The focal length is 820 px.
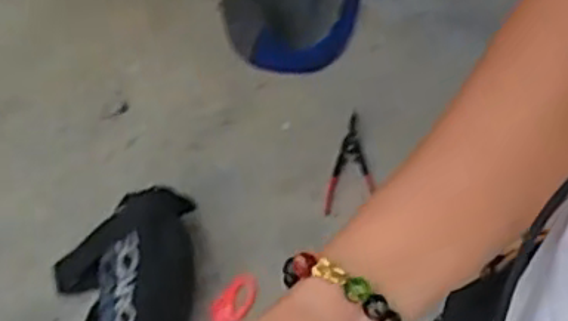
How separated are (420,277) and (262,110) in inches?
54.13

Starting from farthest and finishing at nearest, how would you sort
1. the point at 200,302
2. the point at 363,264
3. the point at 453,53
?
the point at 453,53 → the point at 200,302 → the point at 363,264

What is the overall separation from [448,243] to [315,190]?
4.114 ft

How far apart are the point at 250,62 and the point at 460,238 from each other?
1419 millimetres

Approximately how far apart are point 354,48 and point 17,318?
87.3cm

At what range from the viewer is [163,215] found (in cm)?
153.4

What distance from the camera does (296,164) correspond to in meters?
1.681

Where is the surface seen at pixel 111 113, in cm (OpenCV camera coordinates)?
(-35.3, -9.9, 174.4)

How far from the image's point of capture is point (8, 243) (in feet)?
5.457

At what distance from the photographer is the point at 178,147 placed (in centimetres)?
172.2

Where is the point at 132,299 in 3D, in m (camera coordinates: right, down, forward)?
(-0.249, 0.230, 1.412)

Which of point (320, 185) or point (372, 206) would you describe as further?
point (320, 185)

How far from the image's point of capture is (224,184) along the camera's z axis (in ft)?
5.368

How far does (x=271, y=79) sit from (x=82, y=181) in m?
0.444

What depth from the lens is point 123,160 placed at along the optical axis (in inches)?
68.58

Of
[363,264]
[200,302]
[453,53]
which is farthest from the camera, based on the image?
[453,53]

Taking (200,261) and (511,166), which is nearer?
(511,166)

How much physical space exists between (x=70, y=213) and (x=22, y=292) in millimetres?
175

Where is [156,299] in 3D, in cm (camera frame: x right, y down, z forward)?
(-22.1, 24.1, 147.7)

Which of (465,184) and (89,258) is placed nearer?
(465,184)

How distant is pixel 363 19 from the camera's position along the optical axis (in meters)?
1.875

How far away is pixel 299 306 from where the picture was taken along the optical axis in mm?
379

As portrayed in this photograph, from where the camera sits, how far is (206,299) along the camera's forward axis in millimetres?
1533
